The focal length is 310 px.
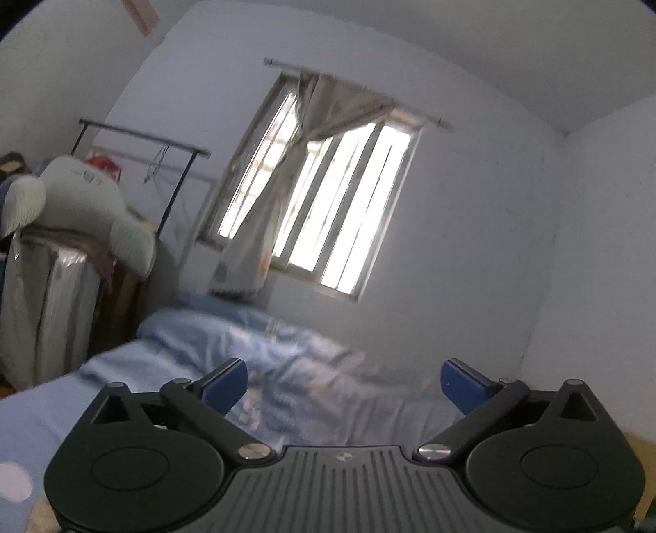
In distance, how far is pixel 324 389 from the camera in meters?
1.09

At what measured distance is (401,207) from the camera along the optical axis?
1609 millimetres

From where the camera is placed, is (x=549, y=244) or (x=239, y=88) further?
(x=549, y=244)

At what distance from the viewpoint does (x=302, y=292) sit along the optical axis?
1556 mm

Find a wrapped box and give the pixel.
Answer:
(49, 304)

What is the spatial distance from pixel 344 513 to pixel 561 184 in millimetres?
2467

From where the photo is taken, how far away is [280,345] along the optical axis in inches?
50.16

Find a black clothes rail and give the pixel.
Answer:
(144, 140)

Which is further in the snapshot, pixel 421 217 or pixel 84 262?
pixel 421 217

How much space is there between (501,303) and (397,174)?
3.222 feet

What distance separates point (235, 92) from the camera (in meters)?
1.49

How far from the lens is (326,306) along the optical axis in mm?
1567

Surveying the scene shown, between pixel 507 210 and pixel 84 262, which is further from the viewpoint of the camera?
pixel 507 210

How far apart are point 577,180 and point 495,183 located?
0.69 m

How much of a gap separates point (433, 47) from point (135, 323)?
251.2 cm

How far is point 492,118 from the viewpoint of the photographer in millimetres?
1669

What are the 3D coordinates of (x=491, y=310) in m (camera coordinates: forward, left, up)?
(1.661, -0.878, -0.137)

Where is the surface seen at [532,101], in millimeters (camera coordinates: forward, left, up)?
(1604, -1383, 1360)

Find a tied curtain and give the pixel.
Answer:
(285,176)

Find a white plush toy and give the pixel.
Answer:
(82, 201)

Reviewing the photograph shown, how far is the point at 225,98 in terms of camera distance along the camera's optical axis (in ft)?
4.86
